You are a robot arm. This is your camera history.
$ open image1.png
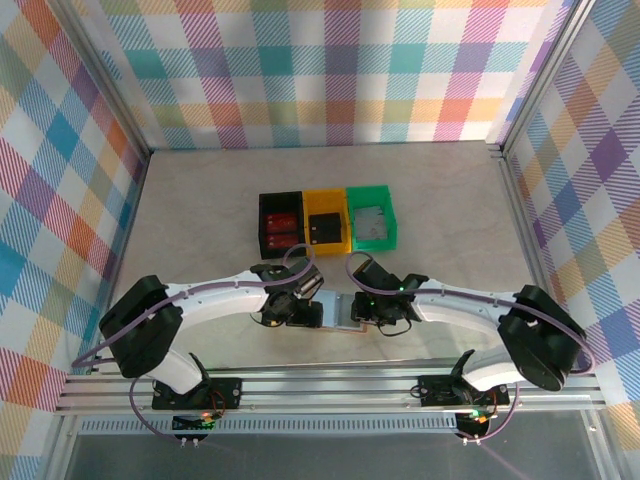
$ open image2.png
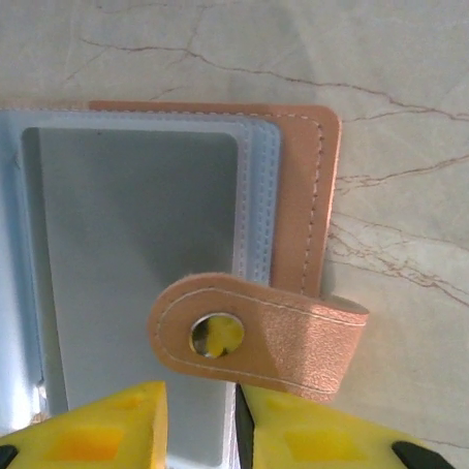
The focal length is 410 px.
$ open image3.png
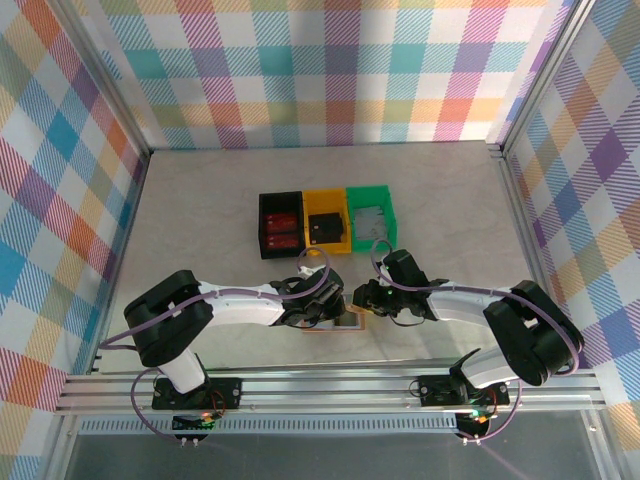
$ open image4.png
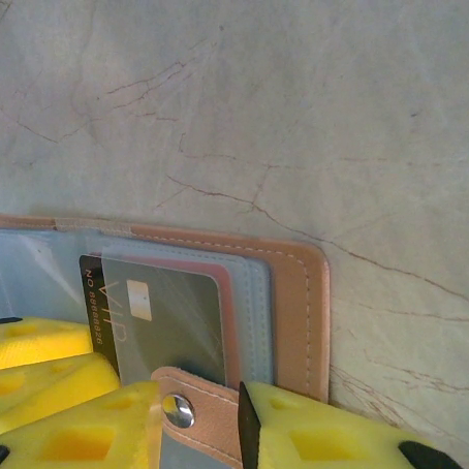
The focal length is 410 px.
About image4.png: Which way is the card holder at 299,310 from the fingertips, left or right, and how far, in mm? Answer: right 19 mm
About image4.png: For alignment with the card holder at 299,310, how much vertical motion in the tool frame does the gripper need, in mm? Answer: up 25 mm
